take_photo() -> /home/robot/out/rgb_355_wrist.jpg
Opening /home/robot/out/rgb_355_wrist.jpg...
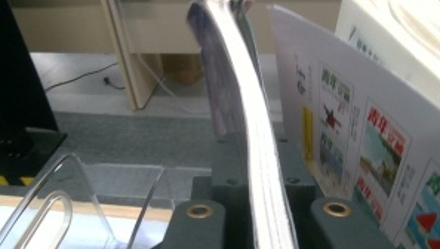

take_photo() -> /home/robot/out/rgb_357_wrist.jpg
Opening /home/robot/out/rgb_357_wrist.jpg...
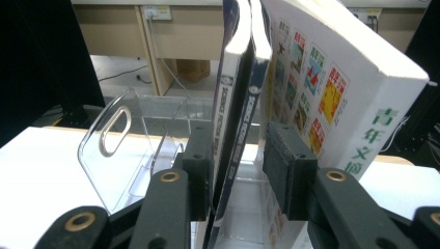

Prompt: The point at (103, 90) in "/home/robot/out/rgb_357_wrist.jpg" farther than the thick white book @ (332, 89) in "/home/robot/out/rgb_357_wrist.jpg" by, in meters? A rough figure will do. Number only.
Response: 1.8

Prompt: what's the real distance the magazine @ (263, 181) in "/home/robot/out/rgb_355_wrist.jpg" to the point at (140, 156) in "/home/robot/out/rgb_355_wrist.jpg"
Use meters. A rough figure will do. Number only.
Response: 1.4

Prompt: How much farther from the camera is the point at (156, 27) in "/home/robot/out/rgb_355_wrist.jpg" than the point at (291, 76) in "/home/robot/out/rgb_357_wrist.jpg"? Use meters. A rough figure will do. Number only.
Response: 1.3

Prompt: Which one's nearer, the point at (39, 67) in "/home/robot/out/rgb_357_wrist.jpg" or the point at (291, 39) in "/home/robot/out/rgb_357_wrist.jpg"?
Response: point at (291, 39) in "/home/robot/out/rgb_357_wrist.jpg"

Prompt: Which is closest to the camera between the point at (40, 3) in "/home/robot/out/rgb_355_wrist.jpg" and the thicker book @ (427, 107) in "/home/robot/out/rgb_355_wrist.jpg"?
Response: thicker book @ (427, 107) in "/home/robot/out/rgb_355_wrist.jpg"

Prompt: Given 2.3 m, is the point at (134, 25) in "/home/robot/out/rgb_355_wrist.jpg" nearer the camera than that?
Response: Yes.

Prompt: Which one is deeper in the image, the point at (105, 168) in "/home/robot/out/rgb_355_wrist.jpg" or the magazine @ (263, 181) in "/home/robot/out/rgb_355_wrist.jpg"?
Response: point at (105, 168) in "/home/robot/out/rgb_355_wrist.jpg"

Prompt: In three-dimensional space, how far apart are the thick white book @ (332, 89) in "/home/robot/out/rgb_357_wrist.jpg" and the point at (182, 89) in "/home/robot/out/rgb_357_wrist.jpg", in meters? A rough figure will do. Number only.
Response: 1.8

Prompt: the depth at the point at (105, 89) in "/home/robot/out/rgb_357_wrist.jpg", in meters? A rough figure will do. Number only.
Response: 1.9

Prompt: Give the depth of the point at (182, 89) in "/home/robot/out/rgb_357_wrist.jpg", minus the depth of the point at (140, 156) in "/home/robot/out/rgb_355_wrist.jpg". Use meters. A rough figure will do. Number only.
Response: 0.5

